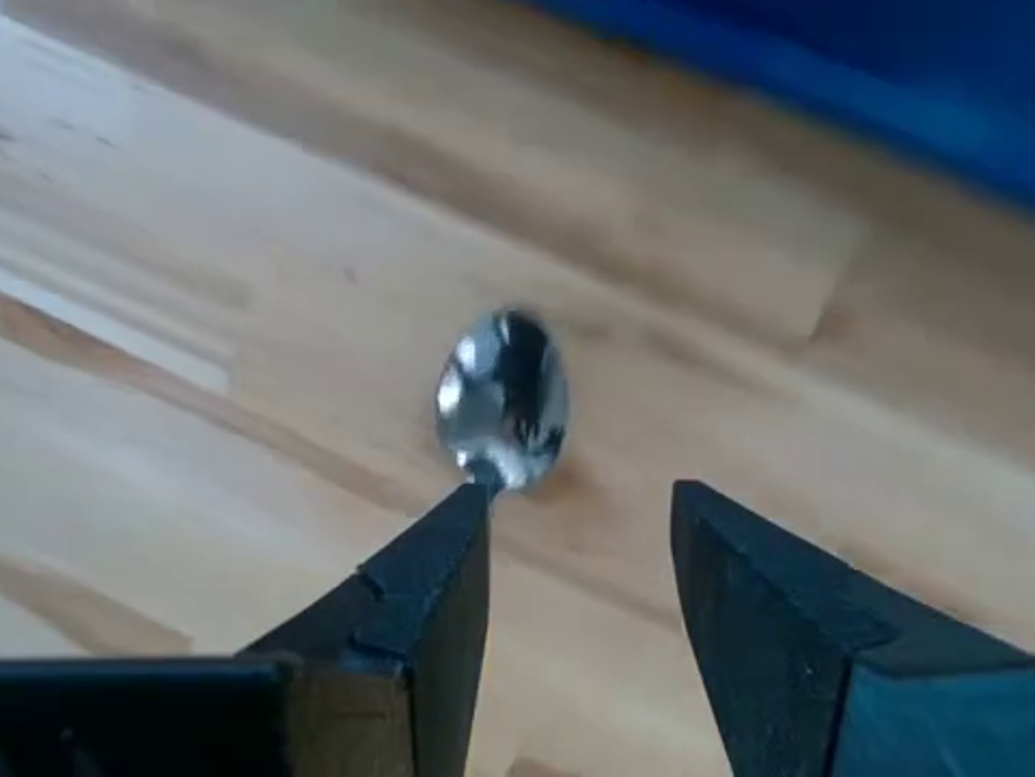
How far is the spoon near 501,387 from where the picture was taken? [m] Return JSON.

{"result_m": 0.211}

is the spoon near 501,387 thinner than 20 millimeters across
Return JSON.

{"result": false}

